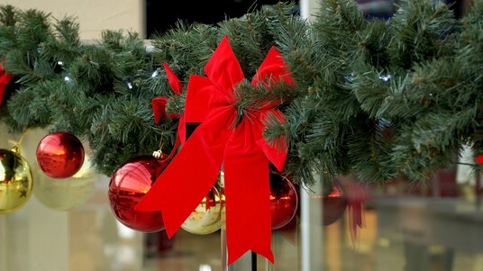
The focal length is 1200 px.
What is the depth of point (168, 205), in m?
1.170
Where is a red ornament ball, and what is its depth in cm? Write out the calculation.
Pixel: (134, 192)
Endpoints: (135, 158), (135, 230)
Size in pixels = 230 - 158 = 72 px
True size ≈ 7.6 cm
Distance from the camera = focal length * true size / size in pixels = 1200 * 7.6 / 72 = 126.7 cm
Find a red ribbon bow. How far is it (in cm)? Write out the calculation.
Pixel: (226, 149)
Endpoints: (226, 36), (228, 263)
Size in pixels = sqrt((228 - 226)^2 + (263 - 36)^2) = 227 px
True size ≈ 22.0 cm
Distance from the camera = focal length * true size / size in pixels = 1200 * 22.0 / 227 = 116.3 cm
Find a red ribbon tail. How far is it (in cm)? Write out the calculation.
Pixel: (247, 203)
Endpoints: (238, 128), (249, 250)
Size in pixels = sqrt((249 - 238)^2 + (250 - 128)^2) = 122 px
True size ≈ 11.8 cm
Distance from the camera = focal length * true size / size in pixels = 1200 * 11.8 / 122 = 116.1 cm
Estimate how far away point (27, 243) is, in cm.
178.8
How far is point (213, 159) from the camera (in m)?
1.177
